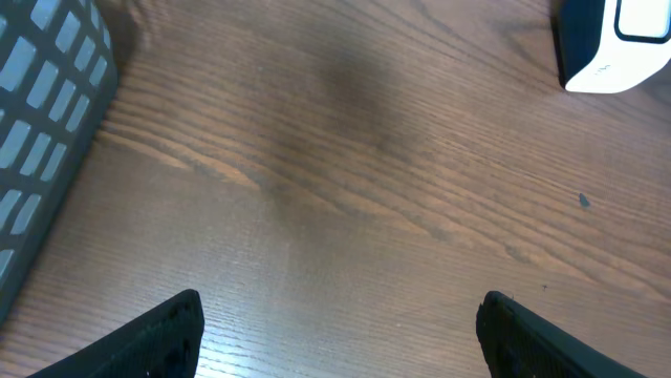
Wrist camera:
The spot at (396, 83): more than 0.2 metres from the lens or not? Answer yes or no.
Yes.
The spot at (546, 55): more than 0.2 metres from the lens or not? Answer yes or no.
Yes.
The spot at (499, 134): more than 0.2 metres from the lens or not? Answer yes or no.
Yes.
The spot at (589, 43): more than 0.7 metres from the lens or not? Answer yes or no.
No.
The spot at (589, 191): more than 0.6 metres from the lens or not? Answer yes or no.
No.
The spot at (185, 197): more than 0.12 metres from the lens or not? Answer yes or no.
Yes.
